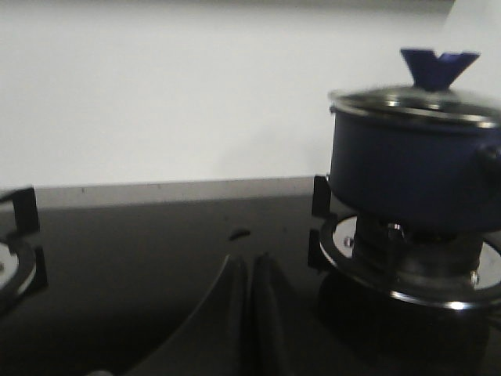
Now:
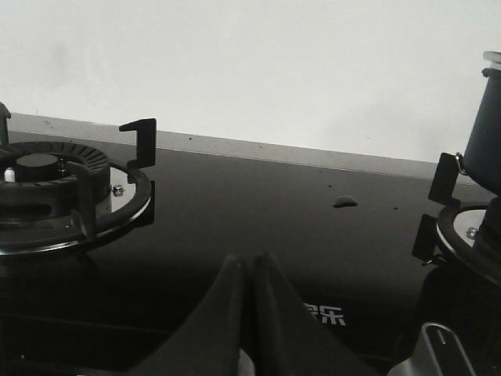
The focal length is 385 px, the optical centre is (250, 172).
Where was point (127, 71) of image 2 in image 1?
[1, 130]
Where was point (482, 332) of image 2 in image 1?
[358, 337]
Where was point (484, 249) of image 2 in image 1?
[360, 257]
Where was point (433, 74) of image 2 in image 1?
[305, 100]
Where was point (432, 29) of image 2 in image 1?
[297, 60]
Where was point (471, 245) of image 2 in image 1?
[349, 255]
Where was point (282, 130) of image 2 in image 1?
[178, 167]
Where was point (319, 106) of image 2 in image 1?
[210, 139]
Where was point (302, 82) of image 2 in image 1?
[189, 120]
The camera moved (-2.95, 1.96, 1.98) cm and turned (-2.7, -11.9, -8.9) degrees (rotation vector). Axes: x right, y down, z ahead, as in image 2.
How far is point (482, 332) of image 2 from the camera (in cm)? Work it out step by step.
Match in image 1: (358, 337)
Lens distortion: small
Without the rotation = (358, 337) rotated by (2.7, 11.9, 8.9) degrees = (419, 349)
Disparity in x = 419 - 482 = -63 px
Pixels from centre = 419 - 250 = 169 px
Depth = (focal length * move right - pixels from centre * move ahead) / disparity = (385 * (-2.95) - 169 * 1.98) / (-63) = (-1135.75 - 334.62) / (-63) = -1470.37 / (-63) = 23.3 cm
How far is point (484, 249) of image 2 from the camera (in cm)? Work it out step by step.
Match in image 1: (360, 257)
Lens distortion: small
Without the rotation = (360, 257) rotated by (2.7, 11.9, 8.9) degrees = (436, 268)
Disparity in x = 436 - 484 = -48 px
Pixels from centre = 436 - 250 = 186 px
Depth = (focal length * move right - pixels from centre * move ahead) / disparity = (385 * (-2.95) - 186 * 1.98) / (-48) = (-1135.75 - 368.28) / (-48) = -1504.03 / (-48) = 31.3 cm
